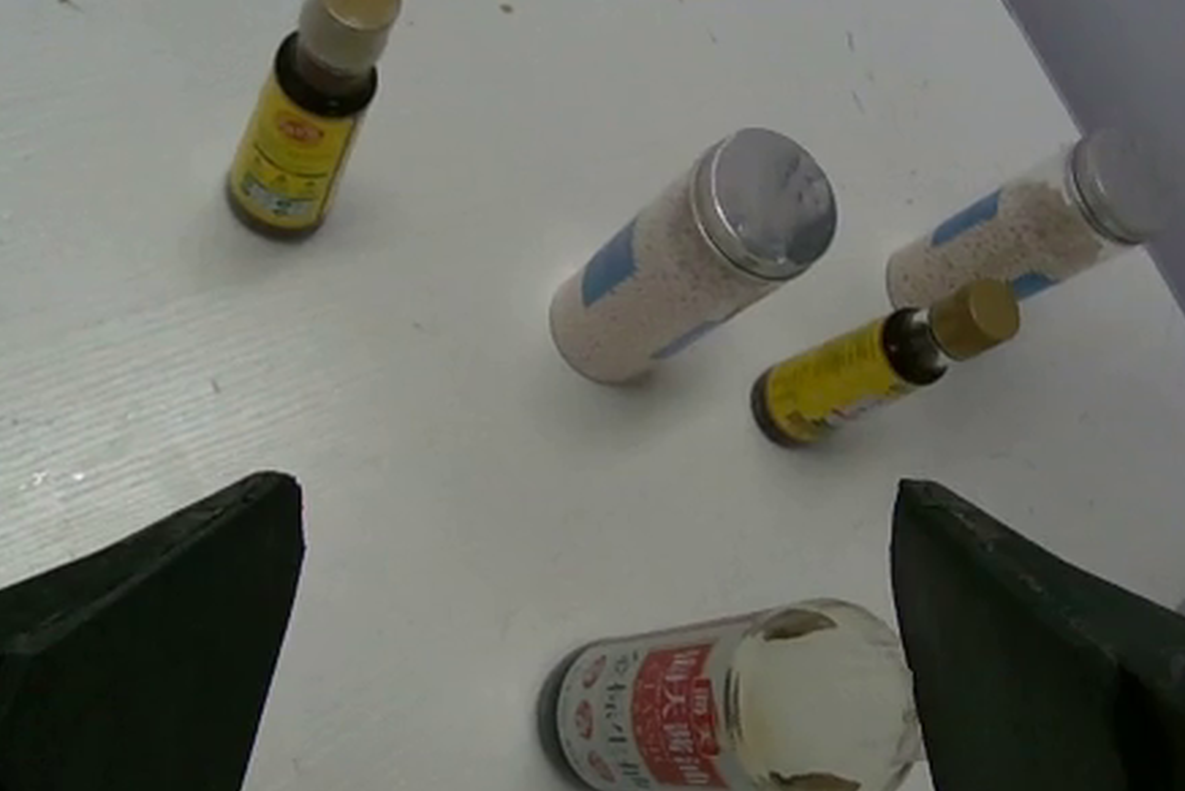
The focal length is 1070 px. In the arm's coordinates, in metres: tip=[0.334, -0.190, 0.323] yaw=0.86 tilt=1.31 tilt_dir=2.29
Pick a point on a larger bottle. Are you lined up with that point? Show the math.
Larger bottle: at (735, 710)
Going straight down, the gripper lands at: (241, 695)
Gap right in the picture ≈ 0.125 m
Gap up in the picture ≈ -0.011 m
Picture right, in the arm's axes = (cos(yaw), sin(yaw)) = (cos(0.86), sin(0.86)) = (0.652, 0.758)
Picture up, in the arm's axes = (-sin(yaw), cos(yaw)) = (-0.758, 0.652)
Move = gap right * picture right + gap up * picture up = 0.125 * (0.652, 0.758) + (-0.011) * (-0.758, 0.652) = (0.090, 0.088) m
Goal = tip + move = (0.334, -0.190) + (0.090, 0.088) = (0.424, -0.102) m
Distance to move = sqrt(0.090^2 + 0.088^2) = 0.126 m
Lined up (within 0.02 m)? 0.126 >= 0.02, so no
